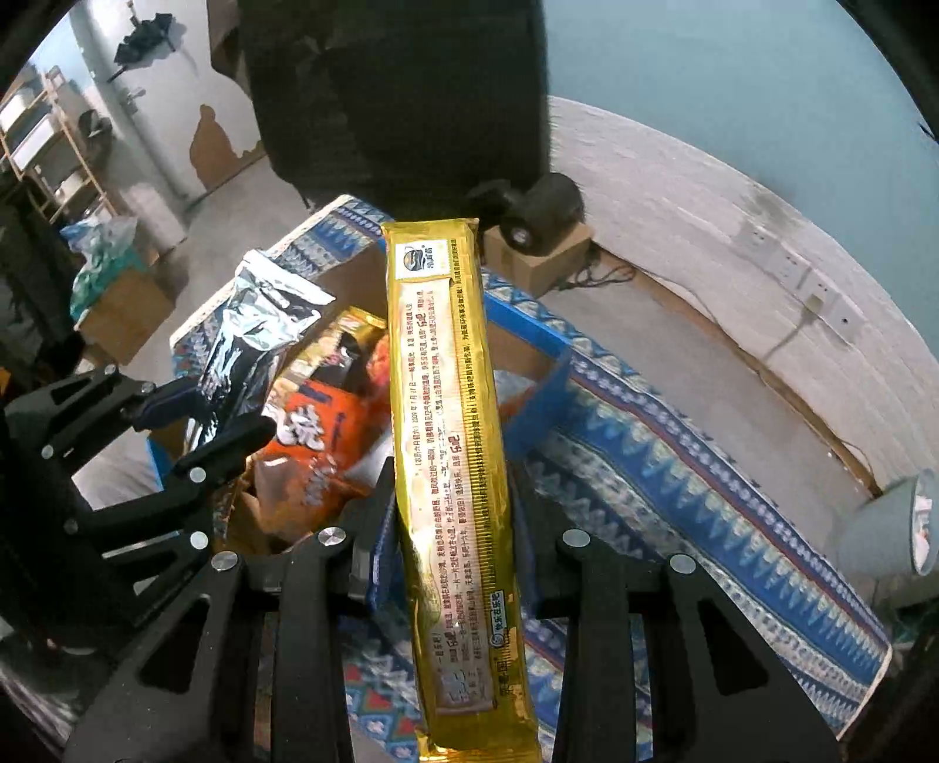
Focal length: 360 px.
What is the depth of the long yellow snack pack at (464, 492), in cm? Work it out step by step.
Physical span ~ 3.0 cm
Opposite edges: (397, 499), (507, 488)
Apparent span = sqrt((507 - 397)**2 + (499 - 488)**2) = 111 px
Distance = focal length * physical span / apparent span = 360 * 3.0 / 111 = 9.7 cm
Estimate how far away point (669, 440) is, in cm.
27.7
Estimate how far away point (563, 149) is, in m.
0.726
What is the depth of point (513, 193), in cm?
74.2
